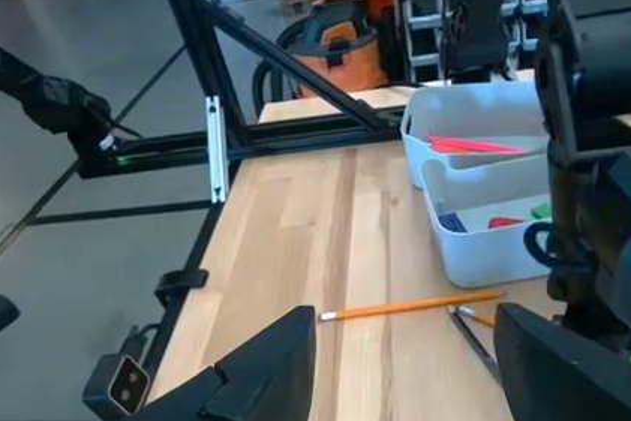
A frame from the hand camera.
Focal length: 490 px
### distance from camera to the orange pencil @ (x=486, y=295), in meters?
~0.473 m

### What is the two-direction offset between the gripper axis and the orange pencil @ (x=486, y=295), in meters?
right: 0.115 m, down: 0.160 m

